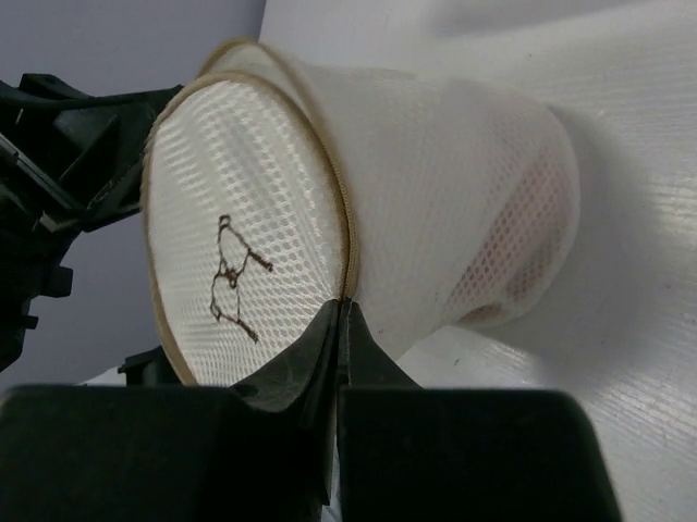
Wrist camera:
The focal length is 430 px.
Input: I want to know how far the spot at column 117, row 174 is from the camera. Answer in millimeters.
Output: The spot at column 117, row 174 sits about 235 millimeters away.
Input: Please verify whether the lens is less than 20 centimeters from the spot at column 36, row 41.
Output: no
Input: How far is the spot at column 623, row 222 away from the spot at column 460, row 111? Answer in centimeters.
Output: Looks like 10.9 centimeters.
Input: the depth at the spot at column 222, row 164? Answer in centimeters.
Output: It's 18.2 centimeters away.
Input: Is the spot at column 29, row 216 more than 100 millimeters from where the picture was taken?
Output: yes
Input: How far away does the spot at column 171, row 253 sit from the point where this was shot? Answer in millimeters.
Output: Maybe 229 millimeters.
